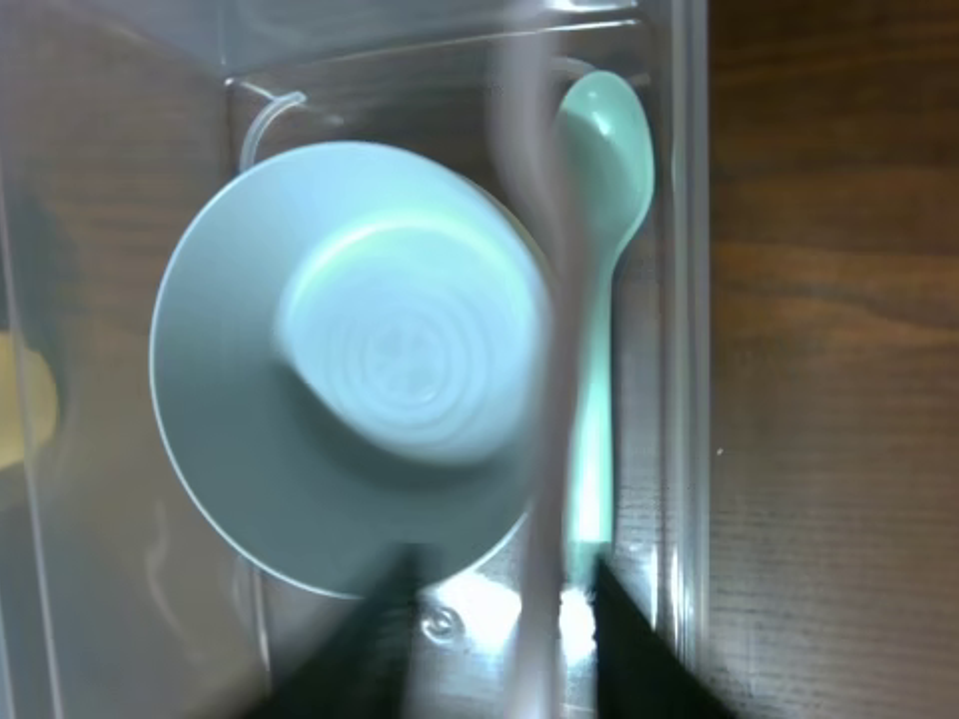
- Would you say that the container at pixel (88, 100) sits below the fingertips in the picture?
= no
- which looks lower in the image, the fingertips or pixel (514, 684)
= pixel (514, 684)
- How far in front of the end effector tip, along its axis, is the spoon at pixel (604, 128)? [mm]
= 134
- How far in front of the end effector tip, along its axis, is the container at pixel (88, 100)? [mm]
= 206
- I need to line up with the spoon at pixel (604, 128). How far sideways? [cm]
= 3.1 right
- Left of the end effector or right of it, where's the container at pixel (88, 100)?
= left
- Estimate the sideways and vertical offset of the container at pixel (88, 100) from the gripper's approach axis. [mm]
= 167 left; 58 up
